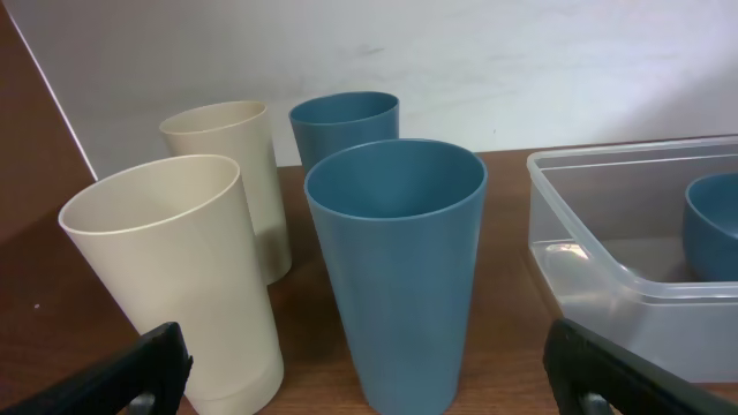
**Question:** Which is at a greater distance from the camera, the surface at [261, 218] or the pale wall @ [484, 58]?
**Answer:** the pale wall @ [484, 58]

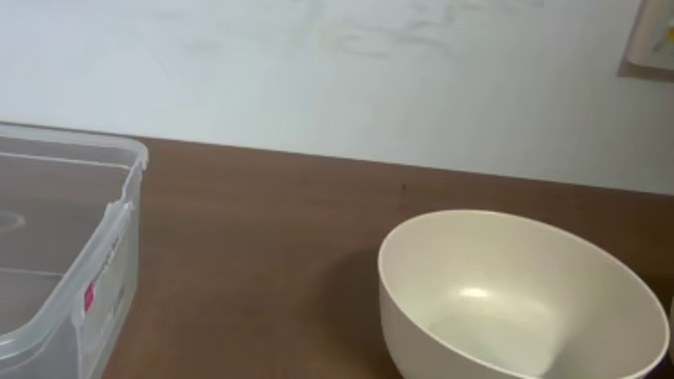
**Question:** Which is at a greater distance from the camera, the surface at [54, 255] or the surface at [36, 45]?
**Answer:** the surface at [36, 45]

